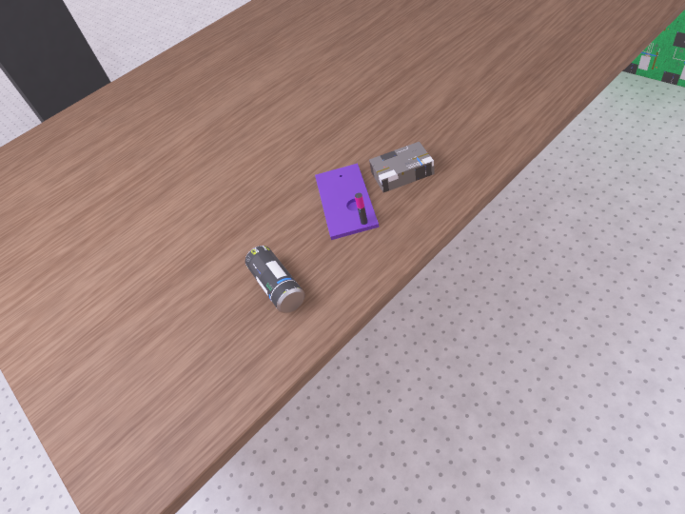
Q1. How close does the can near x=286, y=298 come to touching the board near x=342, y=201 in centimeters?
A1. 11 cm

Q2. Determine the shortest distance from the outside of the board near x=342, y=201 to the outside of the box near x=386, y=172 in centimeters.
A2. 2 cm

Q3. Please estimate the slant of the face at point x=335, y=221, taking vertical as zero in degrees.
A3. 90°

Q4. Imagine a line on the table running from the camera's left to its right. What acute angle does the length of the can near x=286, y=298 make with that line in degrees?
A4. 57°

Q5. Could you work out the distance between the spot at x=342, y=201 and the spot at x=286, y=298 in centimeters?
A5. 26 cm

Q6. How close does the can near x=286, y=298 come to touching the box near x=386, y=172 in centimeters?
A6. 25 cm

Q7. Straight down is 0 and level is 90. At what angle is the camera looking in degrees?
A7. 41°

